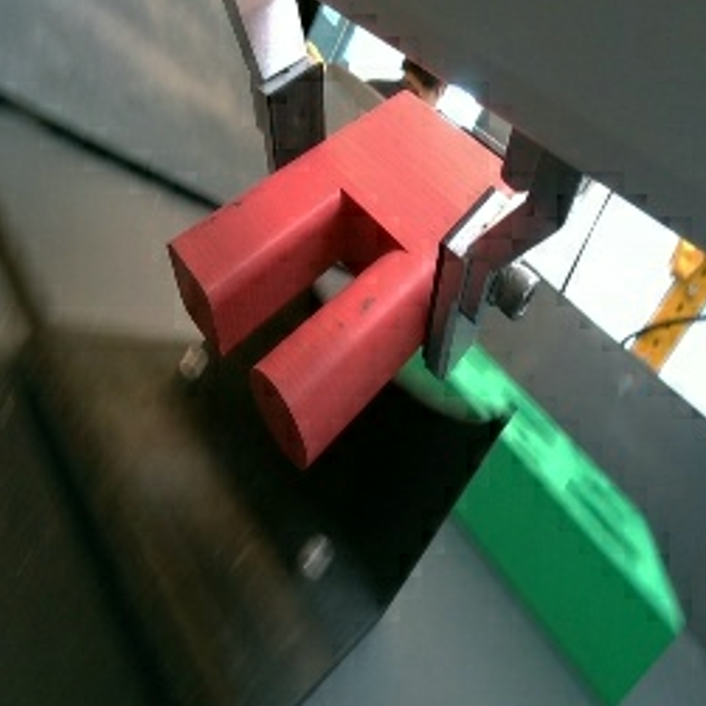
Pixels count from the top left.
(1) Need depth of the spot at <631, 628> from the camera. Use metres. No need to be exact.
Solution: 0.22 m.
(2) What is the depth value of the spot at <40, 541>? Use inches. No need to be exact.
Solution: 4 in.
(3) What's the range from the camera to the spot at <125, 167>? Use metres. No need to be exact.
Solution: 0.31 m.
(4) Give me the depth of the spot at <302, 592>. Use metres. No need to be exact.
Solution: 0.14 m.
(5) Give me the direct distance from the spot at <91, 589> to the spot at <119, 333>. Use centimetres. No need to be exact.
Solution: 9 cm.
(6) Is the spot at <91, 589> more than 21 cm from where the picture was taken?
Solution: No.
